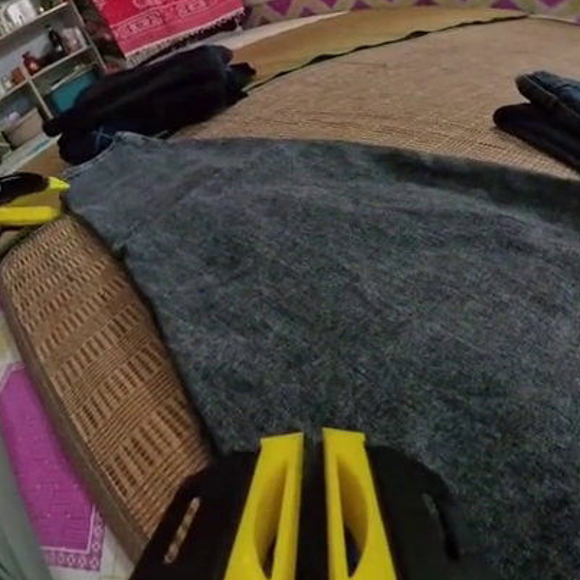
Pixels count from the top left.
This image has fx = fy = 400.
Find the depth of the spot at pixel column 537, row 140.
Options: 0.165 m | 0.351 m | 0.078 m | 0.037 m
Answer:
0.351 m
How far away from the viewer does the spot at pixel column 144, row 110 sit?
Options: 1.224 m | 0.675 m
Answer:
0.675 m
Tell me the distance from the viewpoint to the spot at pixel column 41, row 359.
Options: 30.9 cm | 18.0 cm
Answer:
30.9 cm
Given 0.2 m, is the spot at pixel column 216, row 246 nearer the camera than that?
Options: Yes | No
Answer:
No
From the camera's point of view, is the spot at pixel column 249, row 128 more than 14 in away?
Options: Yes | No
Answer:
Yes
